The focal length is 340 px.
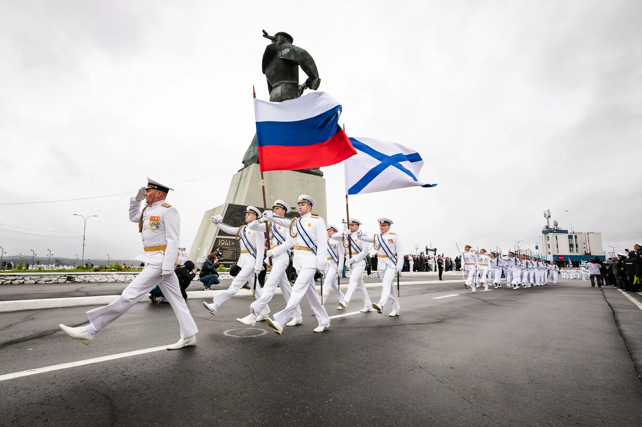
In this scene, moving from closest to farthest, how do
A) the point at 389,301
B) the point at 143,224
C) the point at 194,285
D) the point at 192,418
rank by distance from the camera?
the point at 192,418 < the point at 143,224 < the point at 389,301 < the point at 194,285

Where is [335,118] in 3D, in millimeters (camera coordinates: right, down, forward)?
(285, -1852, 6562)

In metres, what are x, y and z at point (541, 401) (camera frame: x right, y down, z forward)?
(1.69, 1.45, 2.59)

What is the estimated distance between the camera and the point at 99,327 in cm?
359

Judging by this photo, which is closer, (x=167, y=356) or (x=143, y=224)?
(x=167, y=356)

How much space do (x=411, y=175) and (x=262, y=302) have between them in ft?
16.7

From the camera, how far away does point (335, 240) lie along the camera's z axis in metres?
7.89

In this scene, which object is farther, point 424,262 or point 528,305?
point 424,262

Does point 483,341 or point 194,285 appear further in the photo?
point 194,285

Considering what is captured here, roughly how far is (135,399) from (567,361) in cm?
426

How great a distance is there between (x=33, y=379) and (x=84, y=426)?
3.97 feet

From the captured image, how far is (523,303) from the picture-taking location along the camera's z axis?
9.45 m

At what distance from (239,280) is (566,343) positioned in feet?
16.4

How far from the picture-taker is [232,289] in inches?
232

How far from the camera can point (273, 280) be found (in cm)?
517

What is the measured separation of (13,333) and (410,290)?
38.6 ft

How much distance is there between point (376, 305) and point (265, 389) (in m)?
4.11

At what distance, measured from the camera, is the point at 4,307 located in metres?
6.30

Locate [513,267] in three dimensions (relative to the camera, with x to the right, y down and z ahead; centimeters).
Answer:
(1074, 301, 1873)

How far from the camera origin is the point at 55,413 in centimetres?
221

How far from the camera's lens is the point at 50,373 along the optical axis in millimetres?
2951

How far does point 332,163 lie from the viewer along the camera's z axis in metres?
6.50

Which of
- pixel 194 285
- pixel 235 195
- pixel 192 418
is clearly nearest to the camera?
pixel 192 418
